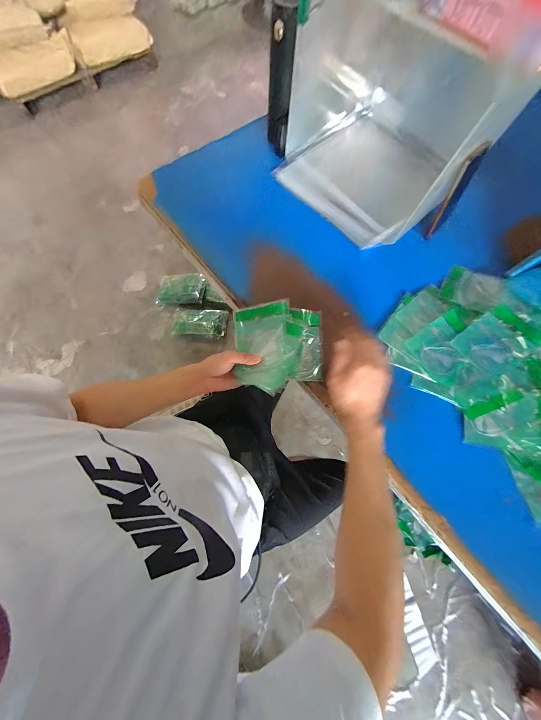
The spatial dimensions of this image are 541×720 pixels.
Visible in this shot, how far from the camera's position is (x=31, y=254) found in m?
1.450

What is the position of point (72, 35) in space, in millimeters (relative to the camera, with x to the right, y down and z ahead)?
(-1186, -1942, 1404)

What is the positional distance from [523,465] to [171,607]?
56.6 cm

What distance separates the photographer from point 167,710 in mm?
152

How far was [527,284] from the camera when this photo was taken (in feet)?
1.556

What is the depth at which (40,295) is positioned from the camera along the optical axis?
1362 mm

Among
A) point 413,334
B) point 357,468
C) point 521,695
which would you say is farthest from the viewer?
point 521,695

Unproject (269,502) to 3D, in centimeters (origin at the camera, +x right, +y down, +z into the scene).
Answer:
(-0.3, 32.3, 53.0)

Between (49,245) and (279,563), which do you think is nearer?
(279,563)

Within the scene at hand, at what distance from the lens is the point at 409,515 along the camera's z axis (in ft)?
2.357

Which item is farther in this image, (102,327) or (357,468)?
(102,327)

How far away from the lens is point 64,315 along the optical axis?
4.368 ft

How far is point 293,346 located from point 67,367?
1.326 metres

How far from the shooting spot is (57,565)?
16.7cm

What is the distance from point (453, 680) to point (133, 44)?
372.5 cm

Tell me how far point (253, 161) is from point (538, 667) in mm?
2066

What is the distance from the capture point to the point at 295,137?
0.551 meters

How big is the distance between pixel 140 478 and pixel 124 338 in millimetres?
1200

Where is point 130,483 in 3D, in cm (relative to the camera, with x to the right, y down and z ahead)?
(-16.0, 14.2, 26.8)

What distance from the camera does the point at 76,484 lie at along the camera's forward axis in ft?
0.722

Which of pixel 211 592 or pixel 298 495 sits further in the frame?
pixel 298 495

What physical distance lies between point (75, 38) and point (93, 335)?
1.812 meters

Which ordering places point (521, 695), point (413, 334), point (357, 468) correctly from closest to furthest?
point (357, 468), point (413, 334), point (521, 695)
